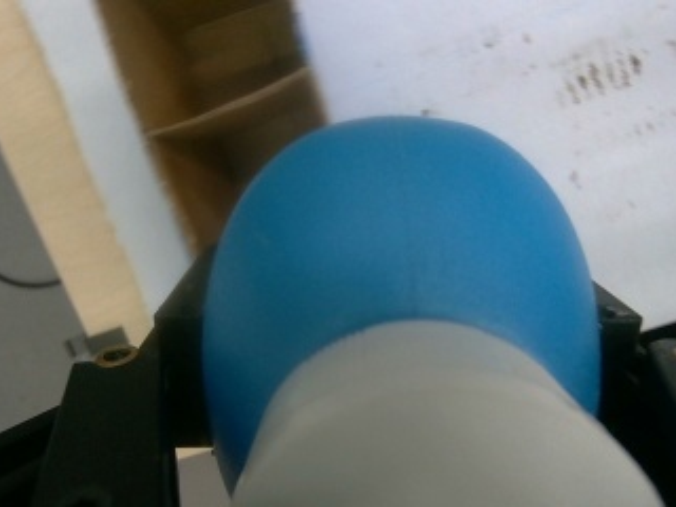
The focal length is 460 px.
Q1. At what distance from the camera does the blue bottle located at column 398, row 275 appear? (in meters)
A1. 0.077m.

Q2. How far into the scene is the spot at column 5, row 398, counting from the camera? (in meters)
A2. 1.211m.

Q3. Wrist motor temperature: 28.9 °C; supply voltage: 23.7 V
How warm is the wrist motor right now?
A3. The wrist motor is at 28.9 °C.

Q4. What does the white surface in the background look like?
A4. It is a flat white surface marked with brownish smudges and specks.

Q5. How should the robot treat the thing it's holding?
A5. Grip its rounded sides firmly but gently.

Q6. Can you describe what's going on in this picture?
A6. A rounded blue object with a pale grey or white part is held up close to the camera, between black gripper parts on either side. Behind it are a white surface with dark smudges and an open brown compartment with a divider. A strip of light wood and a grey area with a dark cable show at the left.

